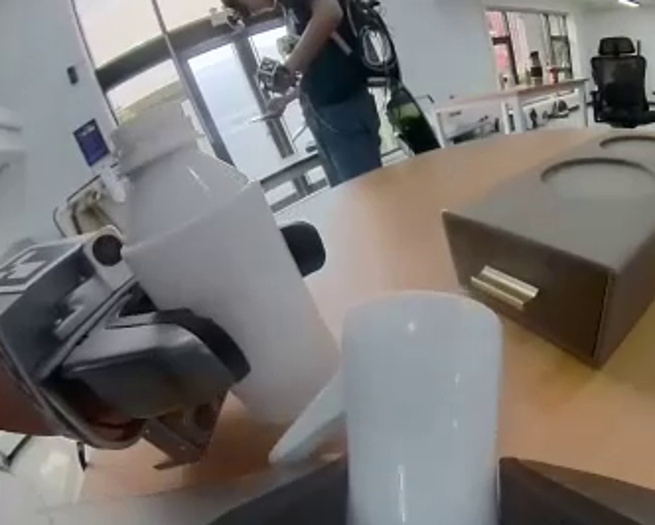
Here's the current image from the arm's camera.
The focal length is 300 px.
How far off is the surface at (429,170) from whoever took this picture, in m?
0.707 m
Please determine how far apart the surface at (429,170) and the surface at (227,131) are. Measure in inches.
213.8 in
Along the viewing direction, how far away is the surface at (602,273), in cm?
11.0 cm
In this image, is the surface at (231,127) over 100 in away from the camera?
Yes
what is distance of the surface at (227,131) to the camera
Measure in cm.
530.6 cm
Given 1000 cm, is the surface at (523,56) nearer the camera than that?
Yes
